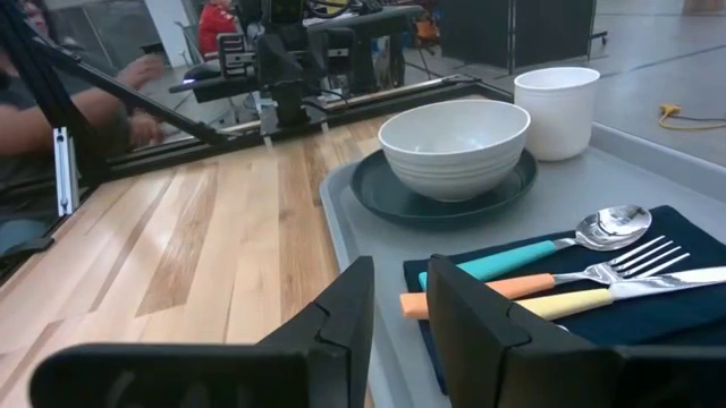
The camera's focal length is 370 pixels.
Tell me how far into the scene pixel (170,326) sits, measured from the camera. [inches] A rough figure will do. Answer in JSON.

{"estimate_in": 12}

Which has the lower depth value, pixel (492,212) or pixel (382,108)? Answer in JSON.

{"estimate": "pixel (492,212)"}

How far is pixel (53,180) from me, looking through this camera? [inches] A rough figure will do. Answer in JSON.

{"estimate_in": 26}

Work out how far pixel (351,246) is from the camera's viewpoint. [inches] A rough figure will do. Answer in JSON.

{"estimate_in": 14}

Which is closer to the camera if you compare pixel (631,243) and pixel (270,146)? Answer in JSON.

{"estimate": "pixel (631,243)"}

